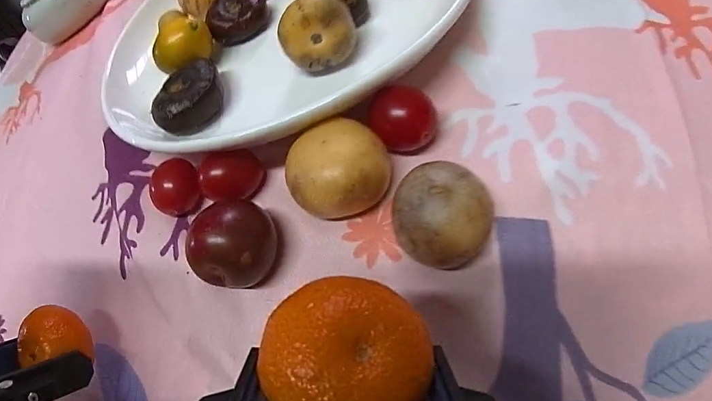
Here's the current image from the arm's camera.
**Question:** How far from the camera would you say the brown round fruit seen at (x=443, y=211) is? (in cm)
**Answer:** 14.7

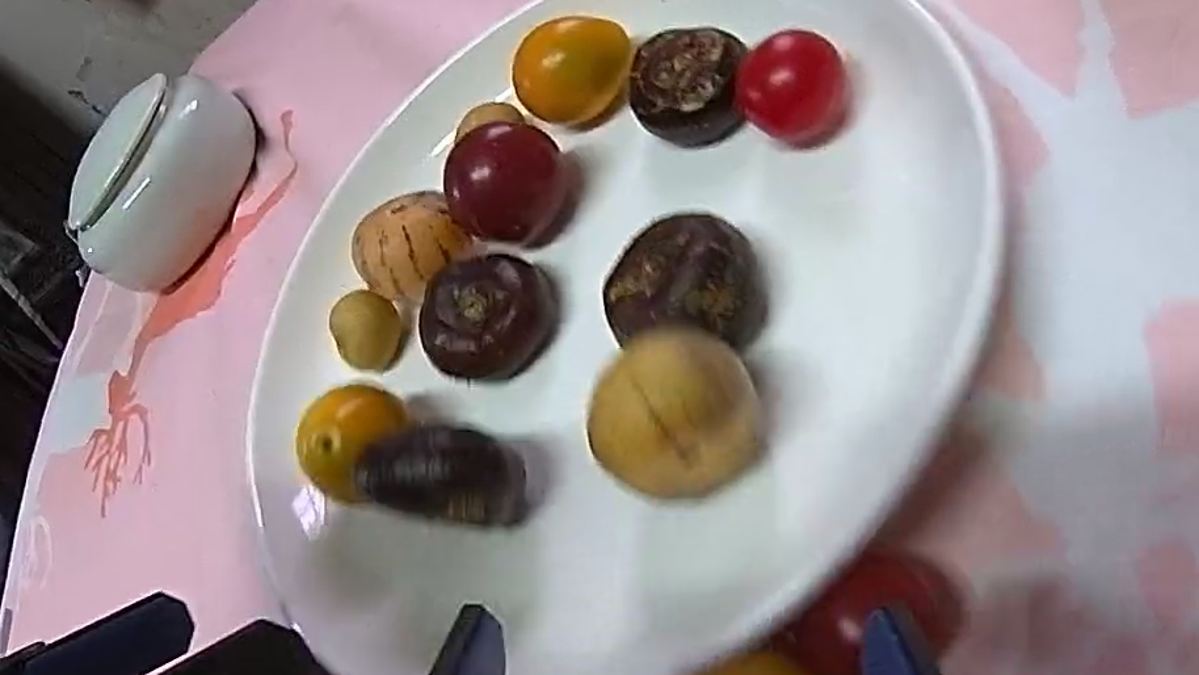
**Question:** How far from the camera would you say the brownish-yellow round fruit seen at (x=672, y=410) is? (in cm)
**Answer:** 17.4

